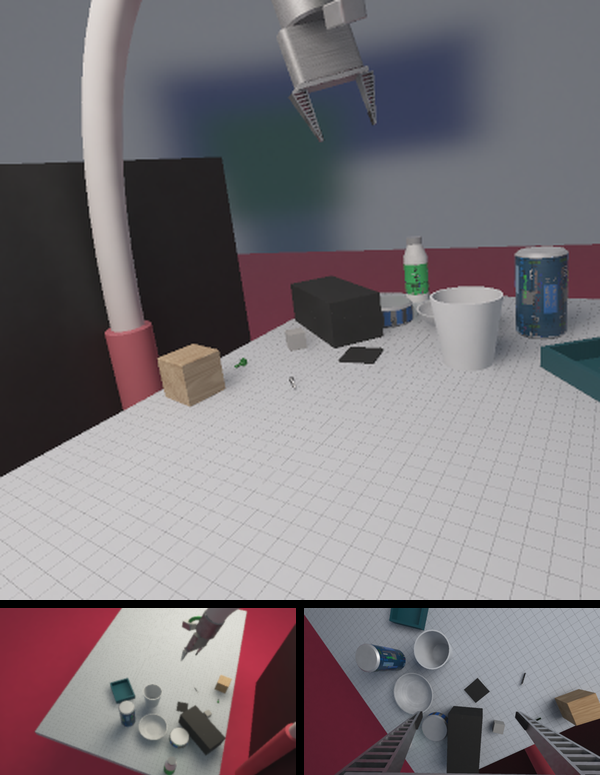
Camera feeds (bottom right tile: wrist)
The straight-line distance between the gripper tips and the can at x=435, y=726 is 12.9 inches.
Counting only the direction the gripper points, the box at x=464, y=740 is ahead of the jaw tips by 8.0 inches.
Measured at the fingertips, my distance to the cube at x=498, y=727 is 12.3 inches.
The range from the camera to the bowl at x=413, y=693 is 17.7 inches.
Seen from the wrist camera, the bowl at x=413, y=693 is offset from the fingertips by 5.6 inches to the left.
